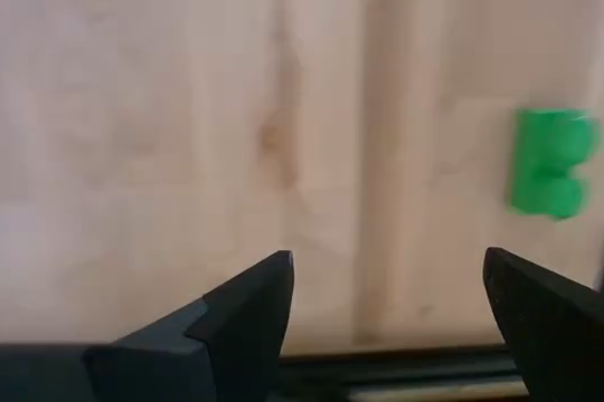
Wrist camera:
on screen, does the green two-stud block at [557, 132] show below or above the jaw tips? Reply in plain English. The green two-stud block at [557, 132] appears above the jaw tips in the camera image.
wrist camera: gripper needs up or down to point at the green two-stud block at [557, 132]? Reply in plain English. To line up on the green two-stud block, the camera view shows the gripper should go up.
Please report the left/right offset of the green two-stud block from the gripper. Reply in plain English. The left-right offset of the green two-stud block with respect to the end effector is 11.0 centimeters to the right.
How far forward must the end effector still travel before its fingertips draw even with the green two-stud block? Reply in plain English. Along where the gripper points, the separation between its tips and the green two-stud block is 11.9 centimeters.
